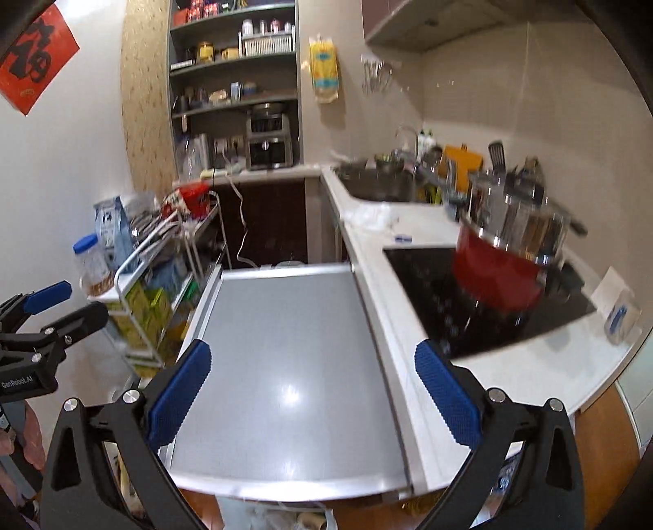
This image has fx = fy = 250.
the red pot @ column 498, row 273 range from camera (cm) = 29.9
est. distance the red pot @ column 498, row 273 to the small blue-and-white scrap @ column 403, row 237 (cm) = 27.5
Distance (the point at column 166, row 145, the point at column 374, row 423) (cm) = 156.1
